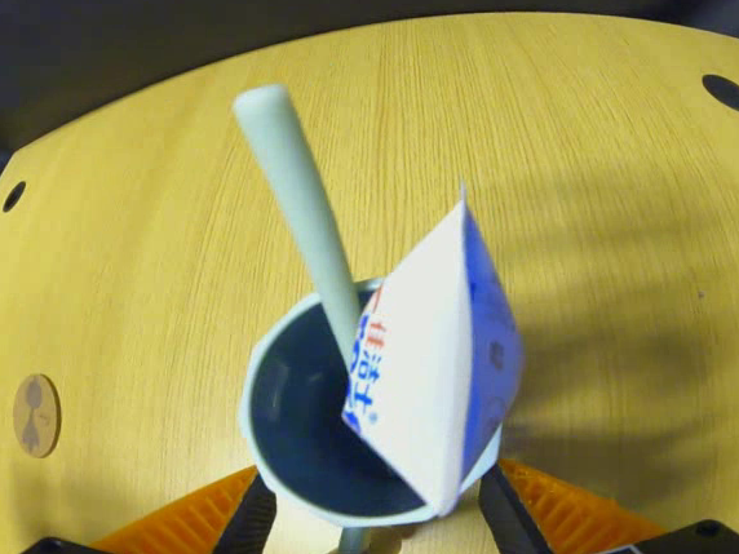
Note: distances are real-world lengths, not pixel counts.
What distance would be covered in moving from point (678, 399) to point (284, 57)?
1.508ft

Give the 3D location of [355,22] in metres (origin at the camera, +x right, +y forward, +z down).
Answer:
(-0.014, 0.352, -0.300)

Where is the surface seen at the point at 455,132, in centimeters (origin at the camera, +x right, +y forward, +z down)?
(5.9, 26.5, -11.3)

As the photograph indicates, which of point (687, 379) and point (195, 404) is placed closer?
point (687, 379)

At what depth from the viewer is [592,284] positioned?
198 millimetres

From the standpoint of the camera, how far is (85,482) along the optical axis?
0.726ft

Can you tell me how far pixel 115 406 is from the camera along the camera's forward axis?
24.2 cm

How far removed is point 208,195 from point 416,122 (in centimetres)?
16.9

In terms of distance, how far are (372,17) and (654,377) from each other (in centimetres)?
42.4

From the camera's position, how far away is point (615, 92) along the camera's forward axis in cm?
24.8

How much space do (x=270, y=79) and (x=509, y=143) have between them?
244mm

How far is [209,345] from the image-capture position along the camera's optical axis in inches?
9.58

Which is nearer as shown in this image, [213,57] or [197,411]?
[197,411]

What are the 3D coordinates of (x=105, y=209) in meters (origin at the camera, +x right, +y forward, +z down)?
(-0.252, 0.333, -0.076)

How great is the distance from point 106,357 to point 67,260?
140 mm

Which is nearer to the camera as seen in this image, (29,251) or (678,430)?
(678,430)

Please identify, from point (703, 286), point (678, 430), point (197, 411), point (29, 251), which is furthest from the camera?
point (29, 251)

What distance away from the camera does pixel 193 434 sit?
22.0cm

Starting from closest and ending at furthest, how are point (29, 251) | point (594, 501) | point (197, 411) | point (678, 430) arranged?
point (594, 501)
point (678, 430)
point (197, 411)
point (29, 251)

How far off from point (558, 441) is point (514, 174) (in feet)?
0.576

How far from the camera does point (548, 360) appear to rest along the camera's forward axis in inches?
7.42

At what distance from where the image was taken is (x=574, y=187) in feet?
0.736

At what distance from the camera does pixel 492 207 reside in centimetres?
23.3
